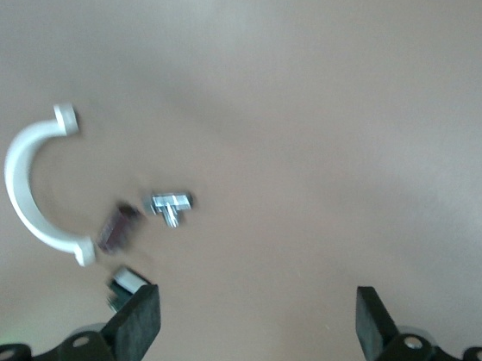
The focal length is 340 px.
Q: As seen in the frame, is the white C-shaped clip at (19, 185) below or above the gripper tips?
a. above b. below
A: a. above
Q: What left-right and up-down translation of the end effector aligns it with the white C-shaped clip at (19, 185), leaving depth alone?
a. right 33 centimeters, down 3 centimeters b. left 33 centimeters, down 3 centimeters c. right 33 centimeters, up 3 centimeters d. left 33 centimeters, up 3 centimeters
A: d. left 33 centimeters, up 3 centimeters
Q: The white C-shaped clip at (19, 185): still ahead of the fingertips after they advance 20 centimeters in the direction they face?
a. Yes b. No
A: a. Yes
